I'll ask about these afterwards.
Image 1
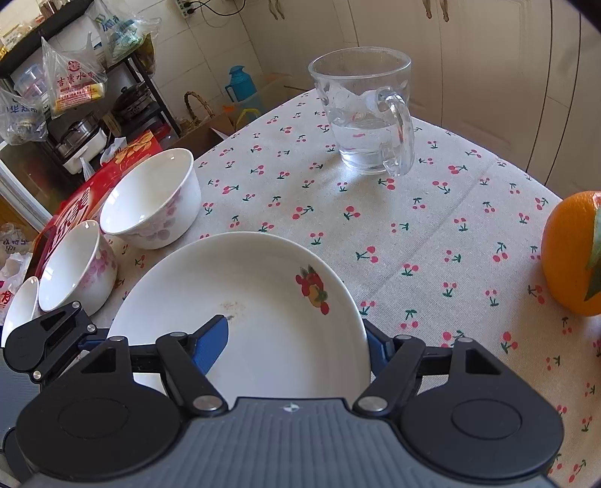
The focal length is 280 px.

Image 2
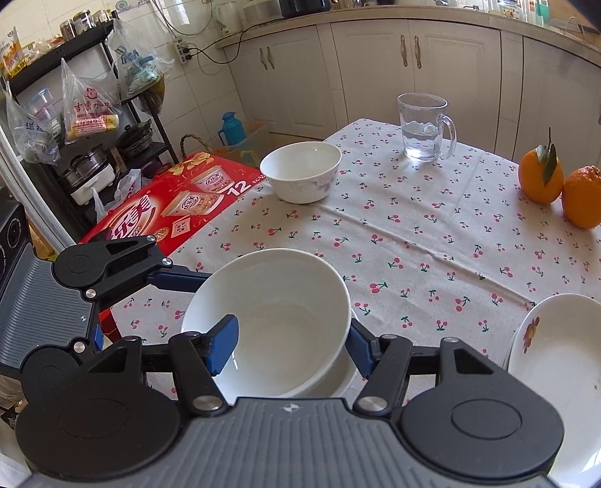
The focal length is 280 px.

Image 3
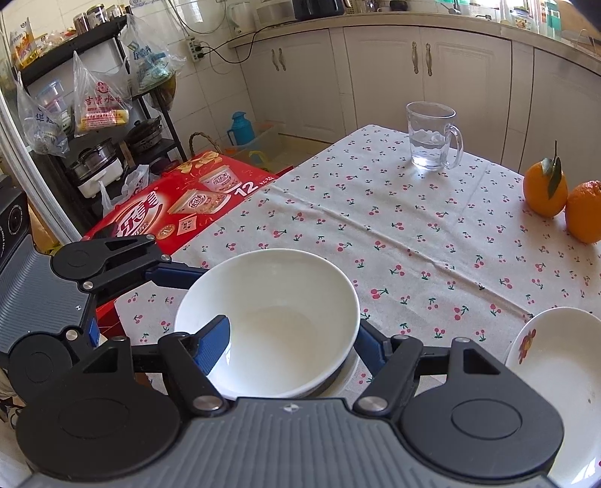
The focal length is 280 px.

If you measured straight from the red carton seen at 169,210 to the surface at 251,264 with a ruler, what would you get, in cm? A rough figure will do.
Roughly 42 centimetres.

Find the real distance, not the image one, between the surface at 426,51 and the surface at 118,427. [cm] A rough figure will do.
Best guess: 125 centimetres.

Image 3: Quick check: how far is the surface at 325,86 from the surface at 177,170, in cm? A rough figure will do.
Roughly 102 centimetres.

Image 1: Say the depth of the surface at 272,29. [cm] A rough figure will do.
The depth is 112 centimetres.

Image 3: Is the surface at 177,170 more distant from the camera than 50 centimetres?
yes

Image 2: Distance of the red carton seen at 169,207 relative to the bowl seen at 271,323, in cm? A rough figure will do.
43 centimetres

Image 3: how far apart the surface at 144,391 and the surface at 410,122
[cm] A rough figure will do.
They're about 45 centimetres apart.

